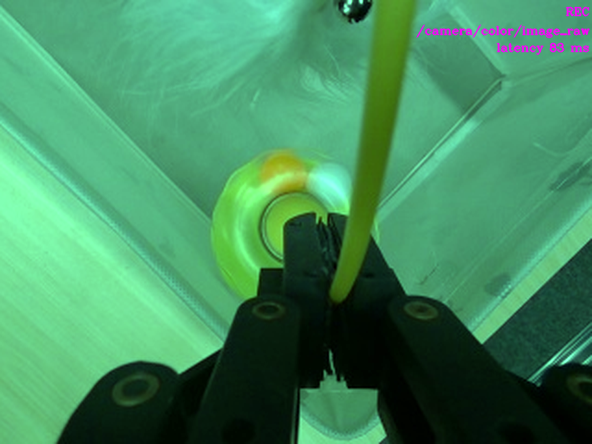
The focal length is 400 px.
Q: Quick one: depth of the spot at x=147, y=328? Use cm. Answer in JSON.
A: {"answer_cm": 35.5}
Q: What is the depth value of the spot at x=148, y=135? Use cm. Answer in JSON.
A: {"answer_cm": 33.4}
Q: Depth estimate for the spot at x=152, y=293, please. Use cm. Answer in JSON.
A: {"answer_cm": 35.2}
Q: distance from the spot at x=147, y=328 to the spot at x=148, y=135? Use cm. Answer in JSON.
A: {"answer_cm": 16.9}
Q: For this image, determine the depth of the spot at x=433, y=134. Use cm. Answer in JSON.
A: {"answer_cm": 35.3}
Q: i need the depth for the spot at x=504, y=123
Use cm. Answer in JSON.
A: {"answer_cm": 30.5}
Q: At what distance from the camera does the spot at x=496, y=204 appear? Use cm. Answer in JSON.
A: {"answer_cm": 22.0}
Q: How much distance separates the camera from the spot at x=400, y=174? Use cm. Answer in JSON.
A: {"answer_cm": 35.4}
